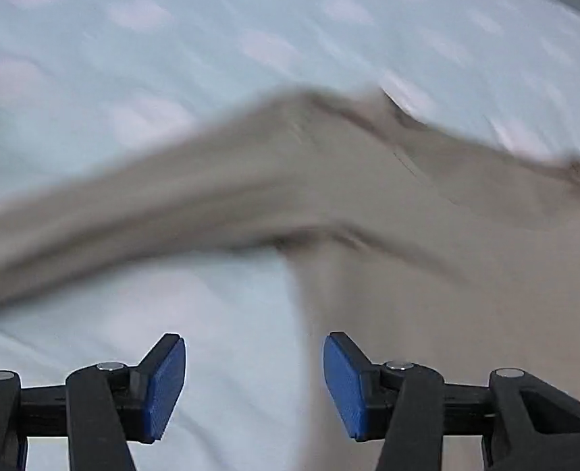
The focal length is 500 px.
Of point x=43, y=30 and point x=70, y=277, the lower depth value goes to point x=70, y=277.
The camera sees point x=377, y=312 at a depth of 13.2 in.
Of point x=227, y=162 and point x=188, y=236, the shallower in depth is point x=188, y=236.
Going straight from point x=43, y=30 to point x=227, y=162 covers 11.1 in.
